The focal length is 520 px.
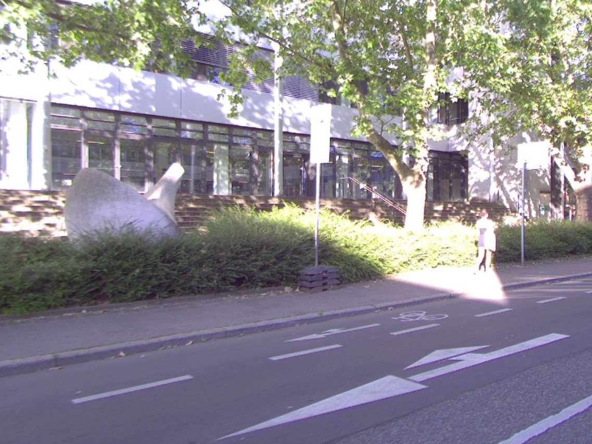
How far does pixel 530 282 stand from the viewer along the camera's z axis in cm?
1160

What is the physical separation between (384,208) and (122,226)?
49.6ft

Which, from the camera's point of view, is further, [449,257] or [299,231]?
[449,257]

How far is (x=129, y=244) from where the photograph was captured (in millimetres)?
8507

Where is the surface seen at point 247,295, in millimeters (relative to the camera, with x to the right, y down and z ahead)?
(-837, 1261, 9371)

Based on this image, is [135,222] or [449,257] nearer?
[135,222]

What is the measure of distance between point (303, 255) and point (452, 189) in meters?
25.4

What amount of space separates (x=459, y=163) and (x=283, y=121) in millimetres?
14174

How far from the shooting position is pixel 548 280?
12055 millimetres

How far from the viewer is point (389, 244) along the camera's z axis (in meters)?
11.7

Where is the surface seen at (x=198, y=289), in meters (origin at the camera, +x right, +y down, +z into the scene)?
(-1.67, 1.13, 9.27)

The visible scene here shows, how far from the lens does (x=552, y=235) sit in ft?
54.8

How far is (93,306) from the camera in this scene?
26.7ft

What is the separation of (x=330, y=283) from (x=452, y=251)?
4532 mm

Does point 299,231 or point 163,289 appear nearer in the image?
point 163,289

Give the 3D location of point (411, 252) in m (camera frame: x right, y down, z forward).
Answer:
(2.78, 0.71, 12.23)

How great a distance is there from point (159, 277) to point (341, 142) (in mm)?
21120

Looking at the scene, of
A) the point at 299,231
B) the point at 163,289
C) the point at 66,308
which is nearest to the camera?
the point at 66,308

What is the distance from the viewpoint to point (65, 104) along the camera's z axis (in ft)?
66.2

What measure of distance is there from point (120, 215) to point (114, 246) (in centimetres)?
84

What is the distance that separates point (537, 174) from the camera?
30171 mm

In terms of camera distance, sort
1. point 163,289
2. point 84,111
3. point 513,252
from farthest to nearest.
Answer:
1. point 84,111
2. point 513,252
3. point 163,289

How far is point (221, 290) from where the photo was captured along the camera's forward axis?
9.45 metres
